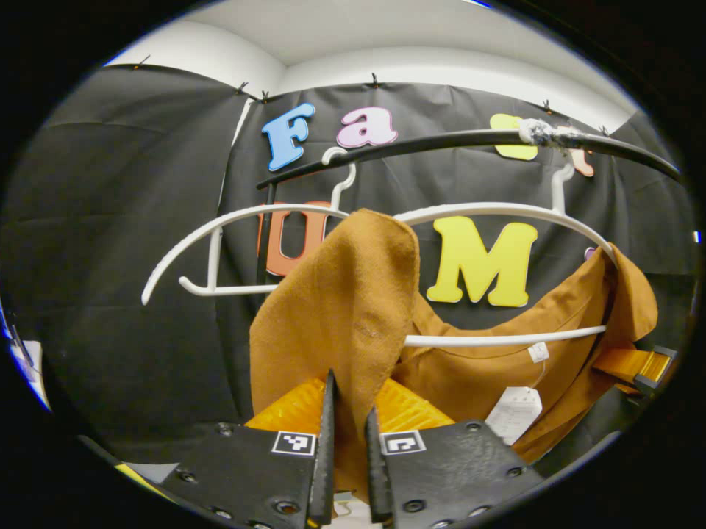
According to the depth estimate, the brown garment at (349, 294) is 0.11 m from the camera.
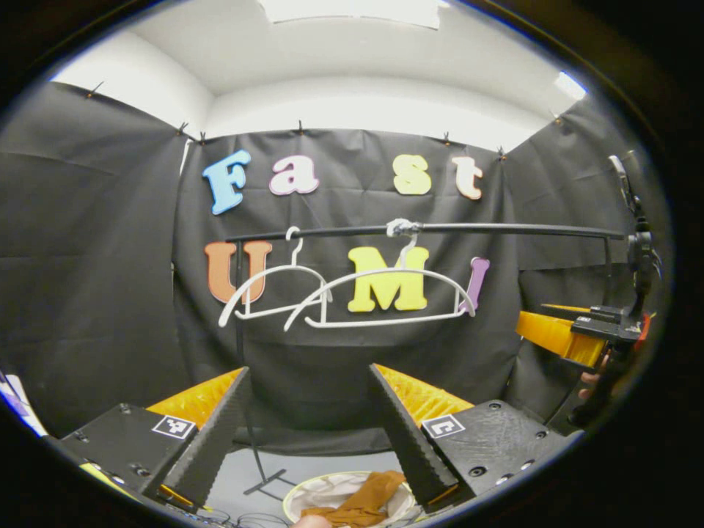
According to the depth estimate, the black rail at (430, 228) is 0.35 m from the camera.
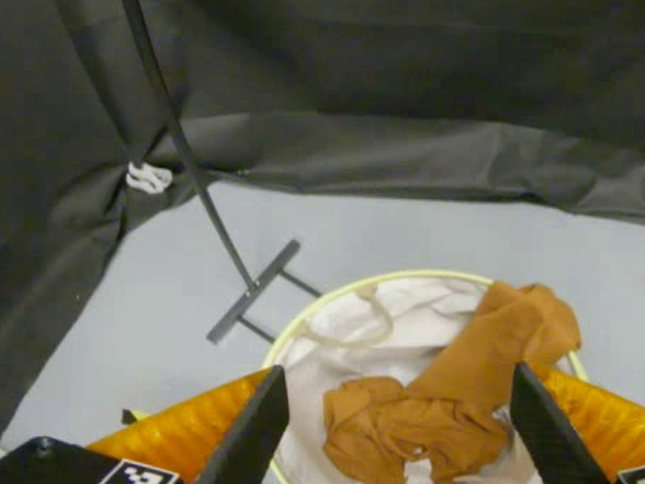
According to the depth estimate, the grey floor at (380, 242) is 0.99 m from the camera.
